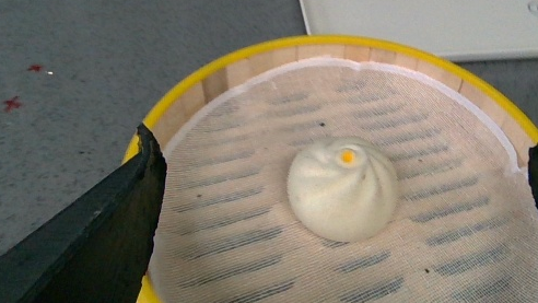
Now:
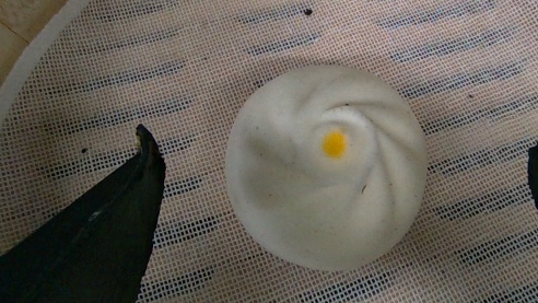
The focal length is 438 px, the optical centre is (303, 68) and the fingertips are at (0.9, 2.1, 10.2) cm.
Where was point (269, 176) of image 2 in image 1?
[316, 176]
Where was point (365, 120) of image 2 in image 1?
[361, 148]
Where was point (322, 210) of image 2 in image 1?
[344, 188]
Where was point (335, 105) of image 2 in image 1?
[345, 144]
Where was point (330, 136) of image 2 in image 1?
[345, 153]
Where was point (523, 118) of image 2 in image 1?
[453, 171]
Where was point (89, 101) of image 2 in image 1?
[200, 171]
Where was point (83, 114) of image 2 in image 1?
[198, 178]
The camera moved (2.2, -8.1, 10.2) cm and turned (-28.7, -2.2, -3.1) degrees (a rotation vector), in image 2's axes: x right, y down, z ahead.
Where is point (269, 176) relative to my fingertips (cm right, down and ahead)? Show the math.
Same point in image 1: (316, 176)
Lens distortion: small
Without the rotation = (316, 176) rotated by (28.7, 2.2, 3.1) degrees = (333, -47)
Parallax in y = -47 - 176 = -223 px
Pixels from centre = -47 - 68 = -115 px
Depth = (focal length * move down - pixels from centre * move ahead) / parallax = (438 * (-8.1) - (-115) * 10.2) / (-223) = (-3547.8 - (-1173)) / (-223) = -2374.8 / (-223) = 10.6 cm
Right of the camera = (x - centre x) * depth / focal length = (269 - 303) * 10.6 / 438 = -0.8 cm
Down from the camera = (y - centre y) * depth / focal length = (176 - 68) * 10.6 / 438 = 2.6 cm
From the fingertips = (right, down, depth) - fingertips = (-0.8, 2.6, 10.6) - (0.9, 2.1, 10.2) = (-1.7, 0.5, 0.4) cm
Would closing now pinch that exact spot? yes
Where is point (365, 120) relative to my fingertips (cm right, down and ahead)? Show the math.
Same point in image 1: (361, 148)
Lens distortion: small
Without the rotation = (361, 148) rotated by (28.7, 2.2, 3.1) degrees = (382, -74)
Parallax in y = -74 - 120 = -194 px
Pixels from centre = -74 - 68 = -142 px
Depth = (focal length * move down - pixels from centre * move ahead) / parallax = (438 * (-8.1) - (-142) * 10.2) / (-194) = (-3547.8 - (-1448.4)) / (-194) = -2099.4 / (-194) = 10.8 cm
Right of the camera = (x - centre x) * depth / focal length = (365 - 303) * 10.8 / 438 = 1.5 cm
Down from the camera = (y - centre y) * depth / focal length = (120 - 68) * 10.8 / 438 = 1.3 cm
From the fingertips = (right, down, depth) - fingertips = (1.5, 1.3, 10.8) - (0.9, 2.1, 10.2) = (0.6, -0.8, 0.6) cm
Would closing now pinch that exact spot? maybe
